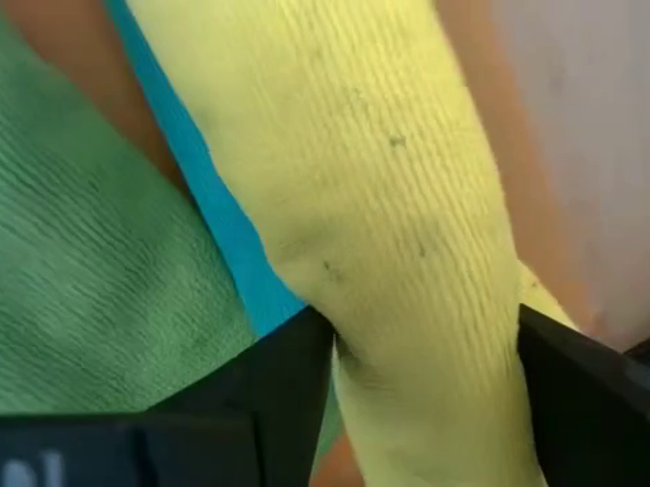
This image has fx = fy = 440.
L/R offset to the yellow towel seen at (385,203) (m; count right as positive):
-0.011
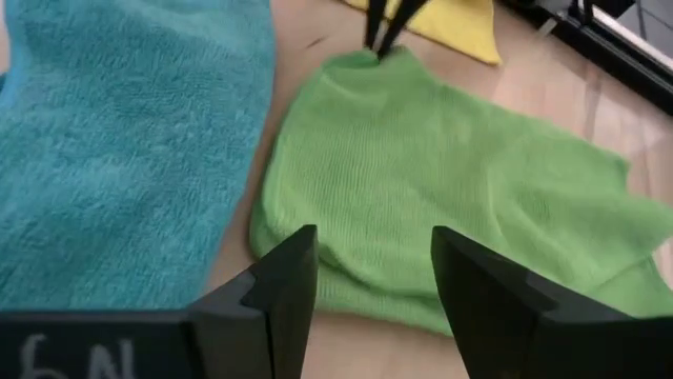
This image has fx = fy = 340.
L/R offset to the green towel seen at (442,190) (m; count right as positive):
+0.057
